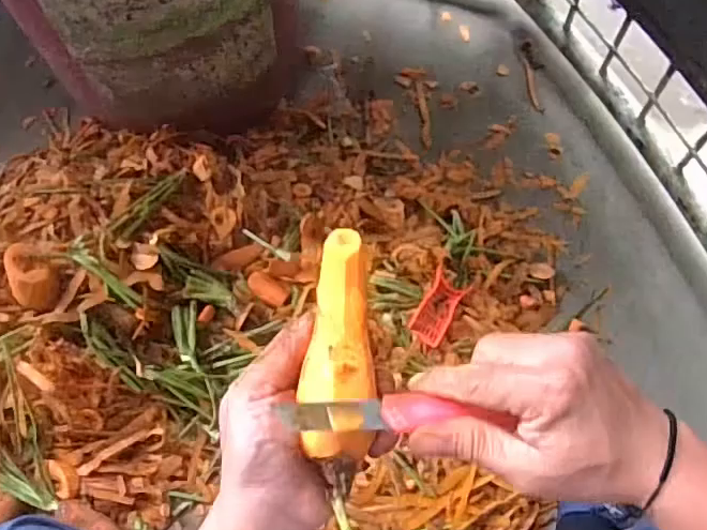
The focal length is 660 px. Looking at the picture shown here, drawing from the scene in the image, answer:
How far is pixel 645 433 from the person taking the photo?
0.310 meters

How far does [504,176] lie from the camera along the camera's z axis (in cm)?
96.5

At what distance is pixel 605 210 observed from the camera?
0.945 metres

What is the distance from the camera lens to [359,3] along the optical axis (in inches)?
43.82

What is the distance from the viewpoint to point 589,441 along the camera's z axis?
0.295 meters

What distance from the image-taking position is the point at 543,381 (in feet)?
0.979

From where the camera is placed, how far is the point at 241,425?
343 millimetres
